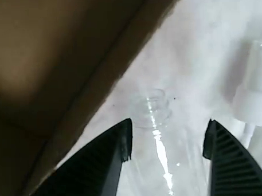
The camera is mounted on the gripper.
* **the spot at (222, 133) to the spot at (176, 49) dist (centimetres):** 5.2
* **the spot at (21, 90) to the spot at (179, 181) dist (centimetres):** 11.2
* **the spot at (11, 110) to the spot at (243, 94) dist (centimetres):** 13.2
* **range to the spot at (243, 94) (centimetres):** 14.2
